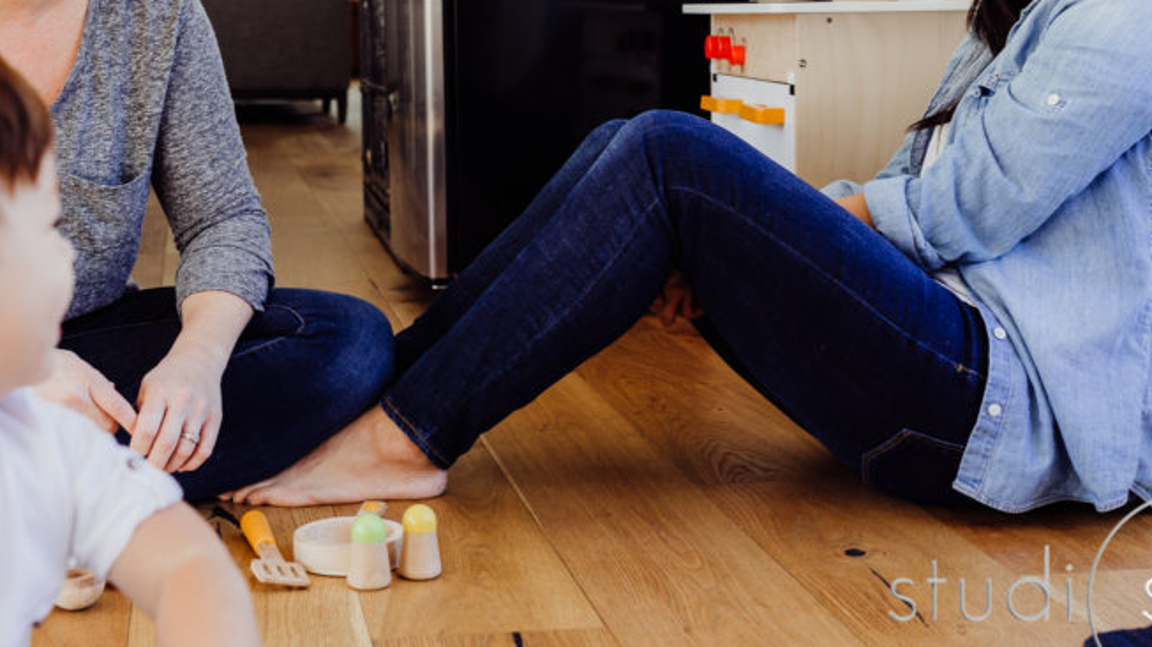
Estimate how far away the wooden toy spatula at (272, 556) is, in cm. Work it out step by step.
Opposite edges: (246, 510), (303, 588)
Real size: about 8.7 cm
Size in pixels = sqrt((303 - 246)^2 + (588 - 510)^2) = 97 px
Focal length: about 1570 px
Distance = focal length * real size / size in pixels = 1570 * 8.7 / 97 = 140.8 cm
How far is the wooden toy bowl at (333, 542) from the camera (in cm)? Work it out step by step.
Opposite edges: (291, 545), (400, 545)
Real size: about 10.0 cm
Size in pixels = 400 - 291 = 109 px
Distance = focal length * real size / size in pixels = 1570 * 10.0 / 109 = 144.0 cm
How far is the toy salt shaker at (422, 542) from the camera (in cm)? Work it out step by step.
Opposite edges: (420, 503), (420, 581)
Real size: about 7.0 cm
Size in pixels = 581 - 503 = 78 px
Distance = focal length * real size / size in pixels = 1570 * 7.0 / 78 = 140.9 cm
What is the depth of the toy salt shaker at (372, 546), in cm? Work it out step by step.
Opposite edges: (364, 510), (364, 591)
Real size: about 7.1 cm
Size in pixels = 591 - 510 = 81 px
Distance = focal length * real size / size in pixels = 1570 * 7.1 / 81 = 137.6 cm
